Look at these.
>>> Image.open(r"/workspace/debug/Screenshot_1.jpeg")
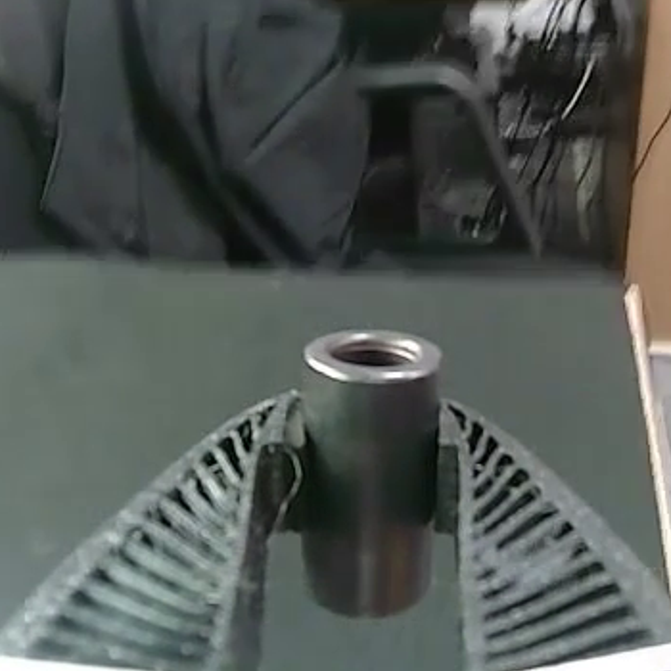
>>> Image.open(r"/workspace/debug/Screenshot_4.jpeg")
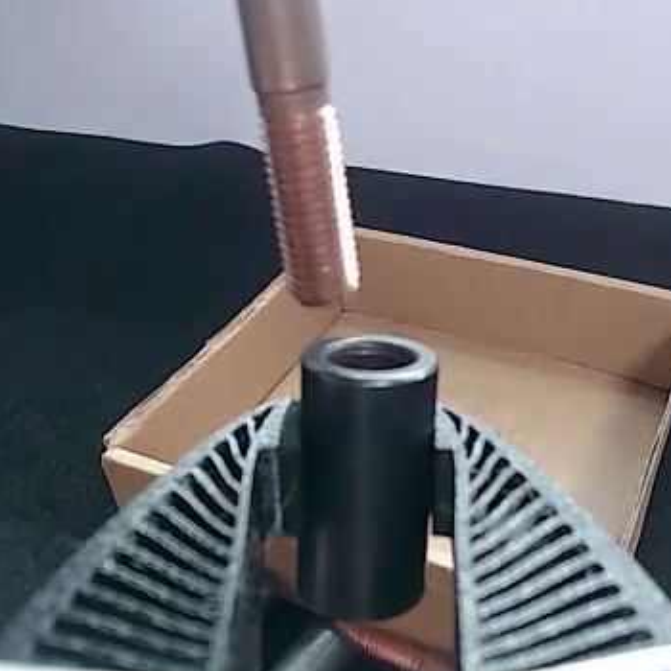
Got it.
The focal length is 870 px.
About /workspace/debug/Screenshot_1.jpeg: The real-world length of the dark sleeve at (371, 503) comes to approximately 4 cm.
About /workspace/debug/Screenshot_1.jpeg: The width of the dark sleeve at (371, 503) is 2 cm.
